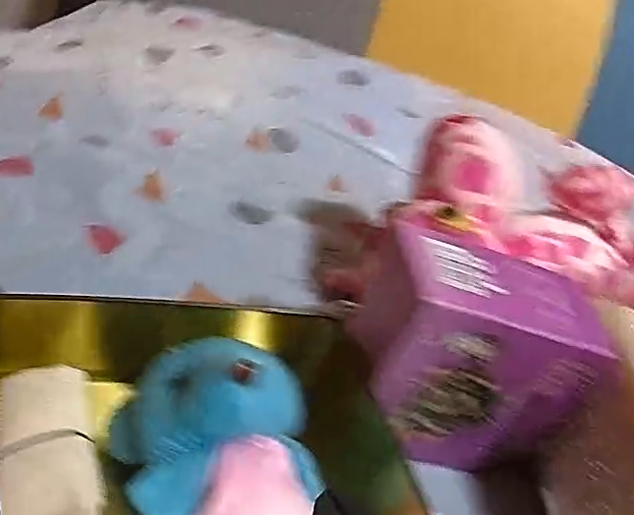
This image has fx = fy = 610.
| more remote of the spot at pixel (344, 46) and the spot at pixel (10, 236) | the spot at pixel (344, 46) |
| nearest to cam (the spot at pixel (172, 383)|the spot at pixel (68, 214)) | the spot at pixel (172, 383) |
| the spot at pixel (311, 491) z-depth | 23.7 cm |
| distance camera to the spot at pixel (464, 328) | 25.3 cm |
